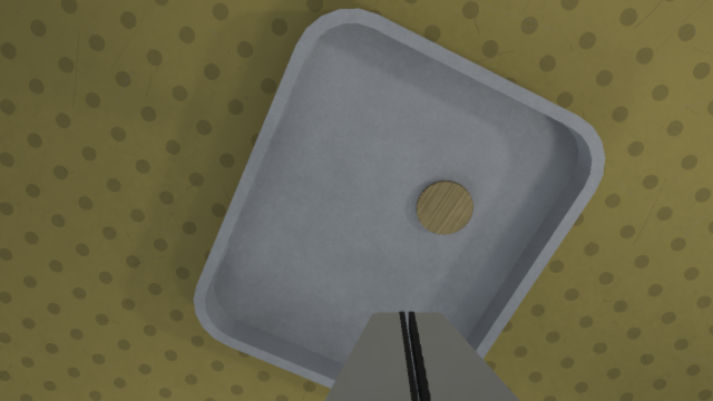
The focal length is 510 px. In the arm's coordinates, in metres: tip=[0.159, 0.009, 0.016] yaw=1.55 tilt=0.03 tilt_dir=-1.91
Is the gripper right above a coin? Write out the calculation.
Coin: pixel (445, 207)
Where the gripper would land: (394, 205)
Error right in the picture ≈ 0.019 m
Error up in the picture ≈ -0.001 m
Picture right, in the arm's axes = (cos(yaw), sin(yaw)) = (cos(1.55), sin(1.55)) = (0.021, 1.000)
Picture up, in the arm's axes = (-sin(yaw), cos(yaw)) = (-1.000, 0.021)
Move = error right * picture right + error up * picture up = 0.019 * (0.021, 1.000) + (-0.001) * (-1.000, 0.021) = (0.001, 0.019) m
New position = tip + move = (0.159, 0.009) + (0.001, 0.019) = (0.160, 0.028) m
Distance to move = sqrt(0.001^2 + 0.019^2) = 0.019 m
Lined up (within 0.02 m)? 0.019 < 0.02, so yes
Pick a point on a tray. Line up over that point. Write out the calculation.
Tray: pixel (364, 187)
Where the gripper would land: (394, 205)
Error right in the picture ≈ -0.011 m
Error up in the picture ≈ 0.007 m
Picture right, in the arm's axes = (cos(yaw), sin(yaw)) = (cos(1.55), sin(1.55)) = (0.021, 1.000)
Picture up, in the arm's axes = (-sin(yaw), cos(yaw)) = (-1.000, 0.021)
Move = error right * picture right + error up * picture up = -0.011 * (0.021, 1.000) + 0.007 * (-1.000, 0.021) = (-0.007, -0.011) m
New position = tip + move = (0.159, 0.009) + (-0.007, -0.011) = (0.152, -0.002) m
Distance to move = sqrt((-0.007)^2 + (-0.011)^2) = 0.013 m
Lined up to begin with (within 0.02 m)? 0.013 < 0.02, so yes
